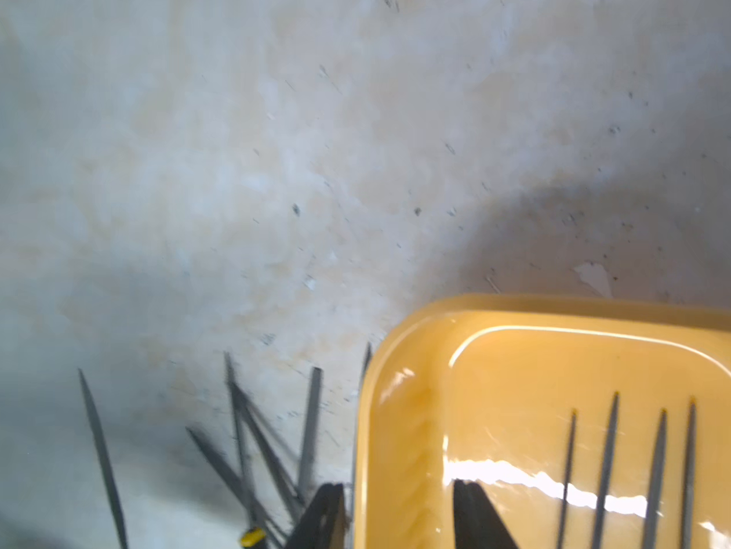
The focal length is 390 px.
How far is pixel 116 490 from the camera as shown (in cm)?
35.7

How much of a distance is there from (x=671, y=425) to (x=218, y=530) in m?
0.302

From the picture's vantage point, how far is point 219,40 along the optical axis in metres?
0.287

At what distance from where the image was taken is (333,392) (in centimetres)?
24.5

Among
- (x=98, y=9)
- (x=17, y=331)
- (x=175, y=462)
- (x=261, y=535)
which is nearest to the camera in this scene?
(x=261, y=535)

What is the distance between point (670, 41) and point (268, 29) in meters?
0.228

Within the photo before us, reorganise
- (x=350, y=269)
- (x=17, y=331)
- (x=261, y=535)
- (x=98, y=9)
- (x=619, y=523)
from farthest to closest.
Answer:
(x=17, y=331) > (x=98, y=9) > (x=261, y=535) > (x=350, y=269) > (x=619, y=523)

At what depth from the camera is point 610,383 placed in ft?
0.560

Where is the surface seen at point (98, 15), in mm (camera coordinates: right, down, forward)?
(-232, -210, 357)

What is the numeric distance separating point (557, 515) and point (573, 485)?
1.7cm

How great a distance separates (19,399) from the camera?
438mm

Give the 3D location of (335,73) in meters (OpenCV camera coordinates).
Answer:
(-0.017, -0.114, 0.242)

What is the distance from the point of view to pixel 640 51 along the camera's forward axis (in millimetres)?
167

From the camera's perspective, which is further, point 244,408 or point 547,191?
point 244,408

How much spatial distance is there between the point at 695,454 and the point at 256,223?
0.868ft

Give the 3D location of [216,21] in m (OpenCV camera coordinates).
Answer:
(-0.106, -0.169, 0.289)

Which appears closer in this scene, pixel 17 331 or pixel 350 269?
pixel 350 269

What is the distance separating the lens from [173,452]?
0.319m

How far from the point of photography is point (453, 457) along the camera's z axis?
20.5 cm

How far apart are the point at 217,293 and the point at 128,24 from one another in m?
0.228

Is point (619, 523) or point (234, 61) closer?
point (619, 523)

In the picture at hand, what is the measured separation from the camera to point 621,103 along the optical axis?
17.1 centimetres

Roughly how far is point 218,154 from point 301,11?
0.106 meters
